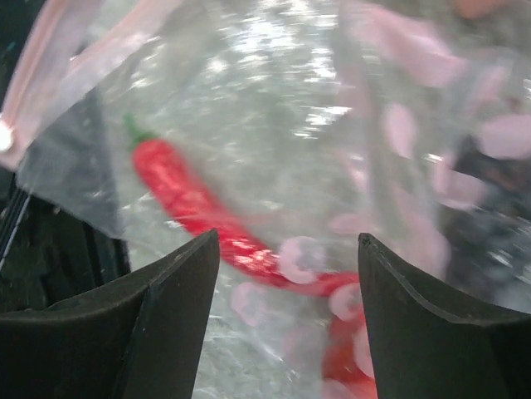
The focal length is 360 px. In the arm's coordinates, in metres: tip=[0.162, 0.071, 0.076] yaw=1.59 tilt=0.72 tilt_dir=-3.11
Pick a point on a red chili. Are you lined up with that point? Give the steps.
Red chili: pixel (188, 201)
Where the gripper would land if it went straight down: (292, 211)
Error right in the picture: about -0.055 m
Error up in the picture: about 0.010 m
Picture right, in the arm's axes = (cos(yaw), sin(yaw)) = (cos(1.59), sin(1.59)) = (-0.019, 1.000)
Picture up, in the arm's axes = (-sin(yaw), cos(yaw)) = (-1.000, -0.019)
Move = error right * picture right + error up * picture up = -0.055 * (-0.019, 1.000) + 0.010 * (-1.000, -0.019) = (-0.009, -0.055) m
Target = tip + move = (0.162, 0.071) + (-0.009, -0.055) = (0.153, 0.016) m
Distance to move = sqrt((-0.009)^2 + (-0.055)^2) = 0.056 m
Lined up (within 0.02 m)? 0.056 >= 0.02, so no
